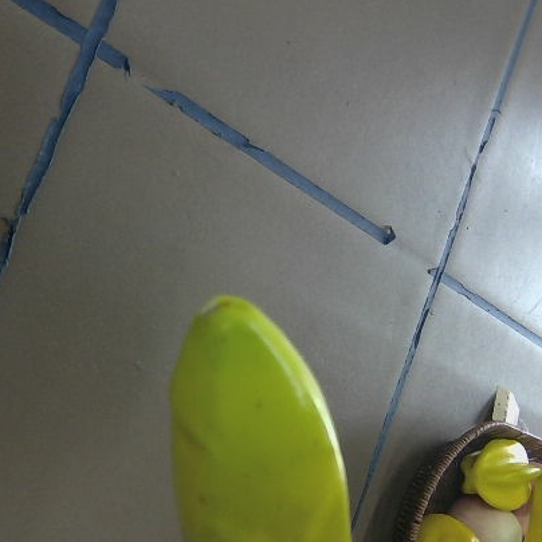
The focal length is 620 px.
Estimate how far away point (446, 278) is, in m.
0.62
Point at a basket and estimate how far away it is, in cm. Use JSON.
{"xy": [435, 487], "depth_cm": 59.2}
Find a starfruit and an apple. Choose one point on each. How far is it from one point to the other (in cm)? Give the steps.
Starfruit: pixel (501, 474), depth ~ 63.5 cm
Apple: pixel (498, 530), depth ~ 63.1 cm
Difference in the image plane ~ 5.6 cm
Depth difference = 63.5 - 63.1 = 0.4 cm
Total distance = sqrt(difference in the image plane**2 + depth difference**2) = sqrt(5.6**2 + 0.4**2) = 5.6 cm
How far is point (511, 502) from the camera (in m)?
0.65
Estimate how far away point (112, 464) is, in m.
0.40
